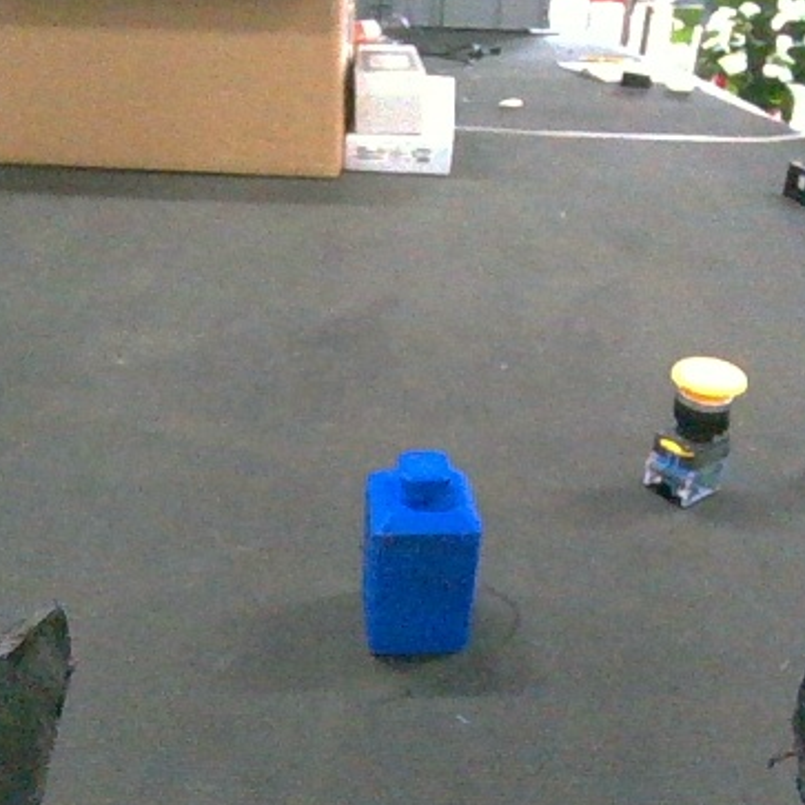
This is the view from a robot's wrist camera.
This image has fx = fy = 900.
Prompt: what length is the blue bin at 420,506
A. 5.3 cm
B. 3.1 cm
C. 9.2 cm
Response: C.

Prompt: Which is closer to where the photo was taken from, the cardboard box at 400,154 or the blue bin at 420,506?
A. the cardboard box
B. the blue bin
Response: B.

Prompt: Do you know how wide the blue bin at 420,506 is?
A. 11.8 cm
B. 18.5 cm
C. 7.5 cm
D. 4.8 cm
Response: D.

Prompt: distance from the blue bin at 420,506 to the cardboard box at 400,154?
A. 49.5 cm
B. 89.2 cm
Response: B.

